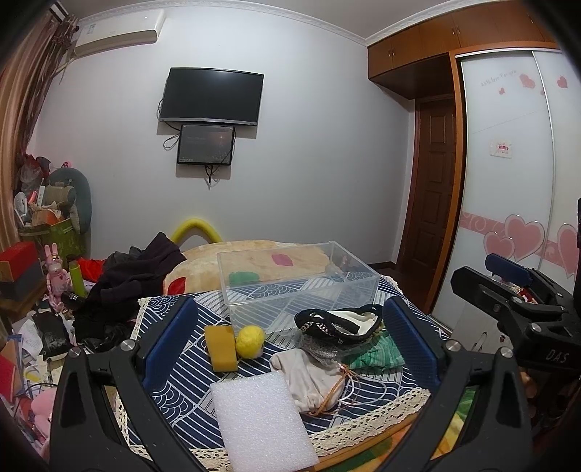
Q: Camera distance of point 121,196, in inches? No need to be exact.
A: 50in
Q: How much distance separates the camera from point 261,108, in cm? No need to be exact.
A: 150cm
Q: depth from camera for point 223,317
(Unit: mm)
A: 340mm
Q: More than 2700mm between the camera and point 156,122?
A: no
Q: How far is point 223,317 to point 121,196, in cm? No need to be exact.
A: 153cm
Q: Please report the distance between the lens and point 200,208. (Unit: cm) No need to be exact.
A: 155cm
